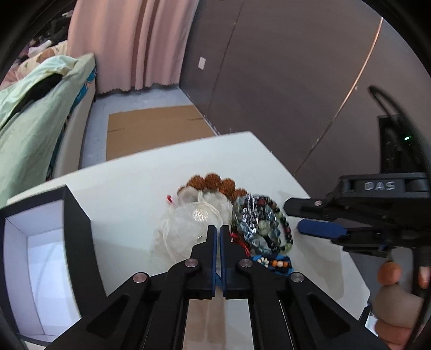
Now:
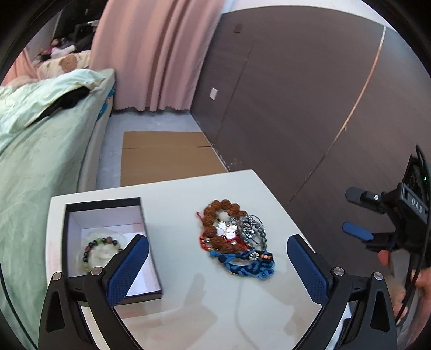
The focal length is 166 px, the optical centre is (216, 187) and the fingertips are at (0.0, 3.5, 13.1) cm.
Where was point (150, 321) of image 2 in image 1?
out of view
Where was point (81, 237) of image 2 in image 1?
[28, 249]
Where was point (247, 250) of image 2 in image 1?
[251, 253]
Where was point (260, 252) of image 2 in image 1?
[271, 258]
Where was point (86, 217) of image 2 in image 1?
[21, 222]
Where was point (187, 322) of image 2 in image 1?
out of view
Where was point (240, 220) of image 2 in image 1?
[236, 203]
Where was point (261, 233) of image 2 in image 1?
[271, 221]
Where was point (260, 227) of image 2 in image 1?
[269, 212]
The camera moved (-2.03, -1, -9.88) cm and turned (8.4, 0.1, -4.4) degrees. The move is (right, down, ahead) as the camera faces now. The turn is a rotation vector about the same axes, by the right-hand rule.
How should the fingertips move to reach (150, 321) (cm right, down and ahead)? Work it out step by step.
Match in image 1: out of view, so can't triangulate
Depth ≈ 13.4 cm
Right of the camera ≈ -7.7 cm
Down from the camera ≈ 15.5 cm
Offset = (right, down, depth) - fingertips = (-7.7, 15.5, 13.4) - (0.0, 3.5, 13.1) = (-7.7, 12.0, 0.3) cm
Between the fingers? no
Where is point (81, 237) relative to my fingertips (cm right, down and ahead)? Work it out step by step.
Match in image 1: (28, 249)
Lens distortion: too large to triangulate
Depth ≈ 16.3 cm
Right of the camera ≈ -18.5 cm
Down from the camera ≈ 6.9 cm
Offset = (right, down, depth) - fingertips = (-18.5, 6.9, 16.3) - (0.0, 3.5, 13.1) = (-18.5, 3.4, 3.2) cm
Between the fingers? no
